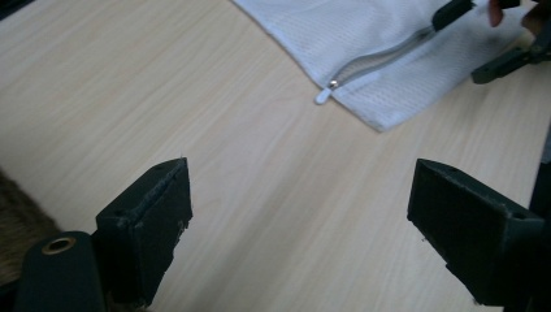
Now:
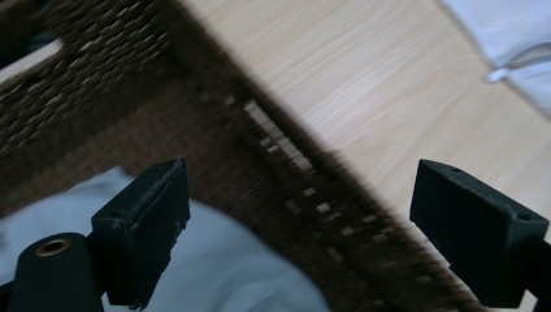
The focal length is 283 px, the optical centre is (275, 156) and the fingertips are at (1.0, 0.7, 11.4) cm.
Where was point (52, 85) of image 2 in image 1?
out of view
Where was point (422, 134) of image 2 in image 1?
[258, 175]
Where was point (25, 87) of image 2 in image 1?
out of view
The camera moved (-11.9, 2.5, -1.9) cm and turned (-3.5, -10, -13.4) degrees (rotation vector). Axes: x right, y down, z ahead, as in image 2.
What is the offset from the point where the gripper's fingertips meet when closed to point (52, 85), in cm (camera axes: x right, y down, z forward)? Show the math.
Match in image 1: out of view, so can't triangulate
Depth: about 25.6 cm
Right of the camera: about -20.4 cm
Down from the camera: about -6.5 cm
Offset = (right, down, depth) - fingertips = (-20.4, -6.5, 25.6) - (1.0, 0.7, 11.4) = (-21.4, -7.2, 14.2) cm
Between the fingers? no
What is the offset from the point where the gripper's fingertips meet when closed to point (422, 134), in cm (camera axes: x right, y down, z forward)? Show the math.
Match in image 1: (258, 175)
Lens distortion: small
Without the rotation = (258, 175) rotated by (3.5, 10, 13.4) degrees = (305, 159)
Parallax in x = 305 - 422 = -117 px
Pixels from centre = 305 - 275 = 30 px
Depth = (focal length * move right - pixels from centre * move ahead) / parallax = (283 * (-11.9) - 30 * (-1.9)) / (-117) = (-3367.7 - (-57)) / (-117) = -3310.7 / (-117) = 28.3 cm
Right of the camera = (x - centre x) * depth / focal length = (422 - 275) * 28.3 / 283 = 14.7 cm
Down from the camera = (y - centre y) * depth / focal length = (134 - 156) * 28.3 / 283 = -2.2 cm
Offset = (right, down, depth) - fingertips = (14.7, -2.2, 28.3) - (1.0, 0.7, 11.4) = (13.7, -2.9, 16.9) cm
Between the fingers? no
